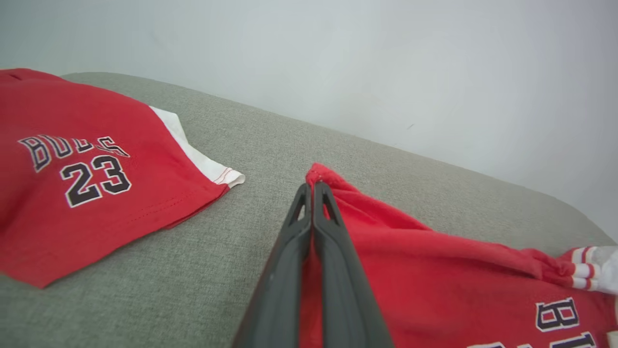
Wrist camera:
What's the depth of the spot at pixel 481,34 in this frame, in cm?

43.2 cm, roughly.

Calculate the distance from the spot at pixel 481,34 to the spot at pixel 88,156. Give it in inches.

Roughly 24.6 in in a straight line.

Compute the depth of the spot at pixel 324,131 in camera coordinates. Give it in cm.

35.1 cm from the camera.

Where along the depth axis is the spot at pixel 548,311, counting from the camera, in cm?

Approximately 18.6 cm.

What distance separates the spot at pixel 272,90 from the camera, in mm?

484 mm, roughly.

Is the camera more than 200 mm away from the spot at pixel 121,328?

no

